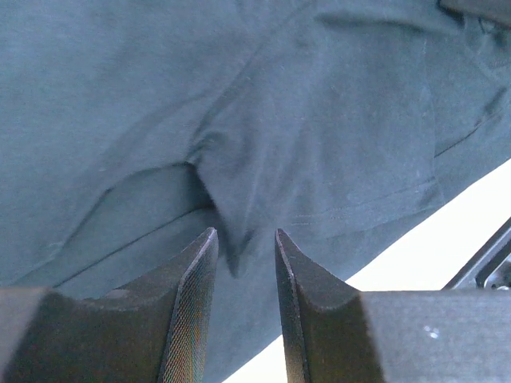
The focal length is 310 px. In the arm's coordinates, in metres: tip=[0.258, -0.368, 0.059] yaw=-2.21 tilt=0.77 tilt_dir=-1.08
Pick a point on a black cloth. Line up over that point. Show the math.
Black cloth: at (329, 121)
Where the gripper would land: (226, 219)
Error right in the picture ≈ 0.072 m
Error up in the picture ≈ 0.054 m
Picture right, in the arm's axes = (cos(yaw), sin(yaw)) = (cos(-2.21), sin(-2.21)) = (-0.597, -0.803)
Picture up, in the arm's axes = (-sin(yaw), cos(yaw)) = (0.803, -0.597)
Move = error right × picture right + error up × picture up = 0.072 × (-0.597, -0.803) + 0.054 × (0.803, -0.597) = (0.000, -0.090) m
Goal = tip + move = (0.258, -0.368) + (0.000, -0.090) = (0.258, -0.458) m
Length of the move = √(0.000² + (-0.090)²) = 0.090 m
Lined up to begin with (within 0.02 m)? 0.090 ≥ 0.02, so no
